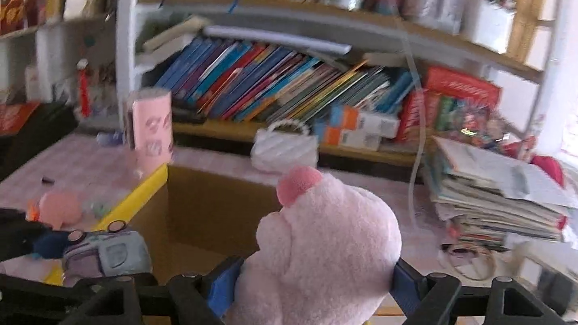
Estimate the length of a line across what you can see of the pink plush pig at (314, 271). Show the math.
Real size: about 5.6 cm
Endpoints: (259, 250), (383, 298)
Size in the image = sqrt((383 - 259)^2 + (298 - 250)^2) = 133 px
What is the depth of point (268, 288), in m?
0.115
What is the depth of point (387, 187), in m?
0.609
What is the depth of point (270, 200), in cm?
32.8
